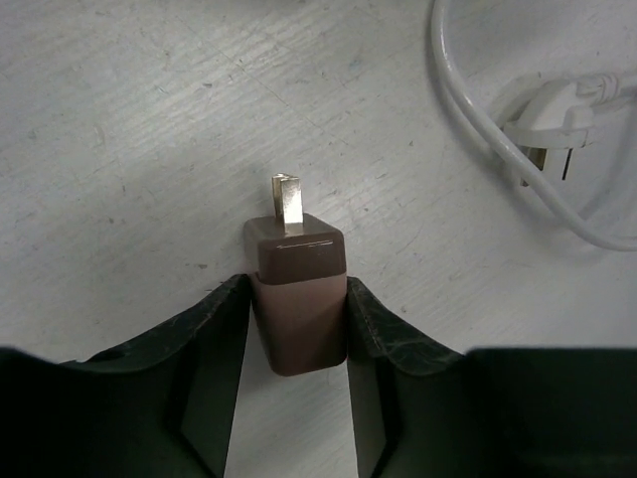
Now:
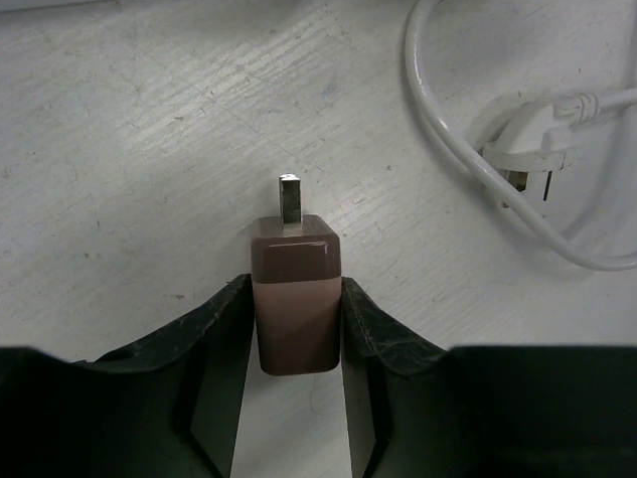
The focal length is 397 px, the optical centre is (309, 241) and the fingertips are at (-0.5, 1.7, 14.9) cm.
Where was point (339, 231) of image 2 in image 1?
[361, 207]
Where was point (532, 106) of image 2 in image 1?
[555, 84]
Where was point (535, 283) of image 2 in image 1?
[550, 263]
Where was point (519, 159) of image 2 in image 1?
[542, 136]
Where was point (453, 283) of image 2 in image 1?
[469, 262]
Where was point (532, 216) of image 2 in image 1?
[552, 194]
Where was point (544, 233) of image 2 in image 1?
[562, 213]
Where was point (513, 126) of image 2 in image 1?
[536, 104]
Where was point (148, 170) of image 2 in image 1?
[175, 136]
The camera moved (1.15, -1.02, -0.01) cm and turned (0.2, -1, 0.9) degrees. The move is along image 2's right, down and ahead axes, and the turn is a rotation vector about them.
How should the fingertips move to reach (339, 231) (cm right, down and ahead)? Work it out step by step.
In image 1: (361, 207)
Lens distortion: small
Corrected for the turn = (361, 207) rotated by (-0.2, 1, -0.9) degrees = (368, 207)
Shift in x = 368 − 339 = 29 px
Pixels from centre = 368 − 309 = 59 px
Depth = (focal length × move right − pixels from centre × move ahead) / shift = (397 × 1.15 − 59 × (-0.01)) / 29 = (456.55 − (-0.59)) / 29 = 457.14 / 29 = 15.8 cm
Right of the camera = (x − centre x) × depth / focal length = (339 − 309) × 15.8 / 397 = 1.2 cm
Down from the camera = (y − centre y) × depth / focal length = (231 − 241) × 15.8 / 397 = -0.4 cm
Offset = (right, down, depth) − fingertips = (1.2, -0.4, 15.8) − (-0.5, 1.7, 14.9) = (1.7, -2.1, 0.9) cm
Would the fingertips close on that exact spot? no
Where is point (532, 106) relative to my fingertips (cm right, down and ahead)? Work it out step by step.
In image 1: (555, 84)
Lens distortion: small
Corrected for the turn = (555, 84) rotated by (-0.2, 1, -0.9) degrees = (562, 80)
Shift in x = 562 − 532 = 30 px
Pixels from centre = 562 − 309 = 253 px
Depth = (focal length × move right − pixels from centre × move ahead) / shift = (397 × 1.15 − 253 × (-0.01)) / 30 = (456.55 − (-2.53)) / 30 = 459.08 / 30 = 15.3 cm
Right of the camera = (x − centre x) × depth / focal length = (532 − 309) × 15.3 / 397 = 8.6 cm
Down from the camera = (y − centre y) × depth / focal length = (106 − 241) × 15.3 / 397 = -5.2 cm
Offset = (right, down, depth) − fingertips = (8.6, -5.2, 15.3) − (-0.5, 1.7, 14.9) = (9.1, -6.9, 0.4) cm
Would the fingertips close on that exact spot? no
